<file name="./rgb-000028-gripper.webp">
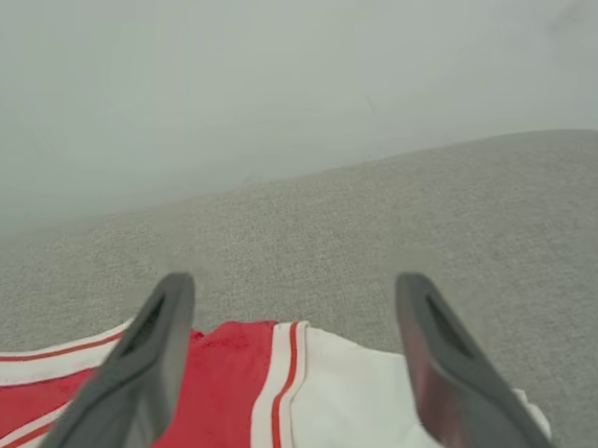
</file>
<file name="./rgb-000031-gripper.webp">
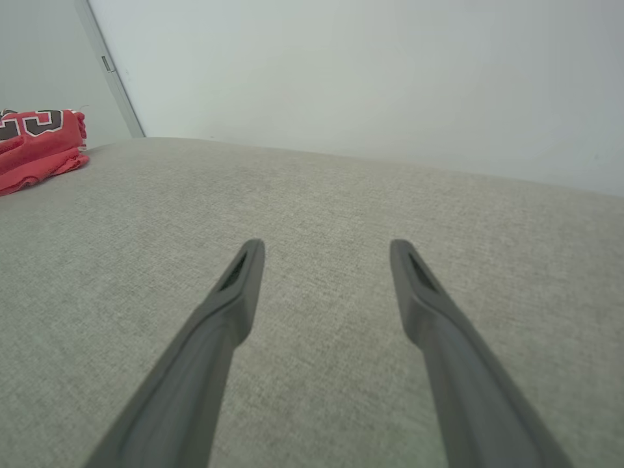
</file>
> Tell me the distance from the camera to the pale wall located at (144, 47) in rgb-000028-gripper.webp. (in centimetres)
I'd estimate 48.3 centimetres.
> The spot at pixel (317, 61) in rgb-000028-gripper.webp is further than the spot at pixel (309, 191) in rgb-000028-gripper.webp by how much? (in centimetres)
My estimate is 13.9 centimetres.
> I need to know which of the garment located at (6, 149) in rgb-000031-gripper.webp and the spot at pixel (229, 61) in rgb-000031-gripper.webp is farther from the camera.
Looks like the spot at pixel (229, 61) in rgb-000031-gripper.webp.
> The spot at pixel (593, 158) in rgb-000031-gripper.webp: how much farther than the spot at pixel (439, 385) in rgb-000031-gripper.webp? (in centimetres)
Close to 27.9 centimetres.
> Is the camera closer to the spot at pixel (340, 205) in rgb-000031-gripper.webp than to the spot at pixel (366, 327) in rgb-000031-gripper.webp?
nope
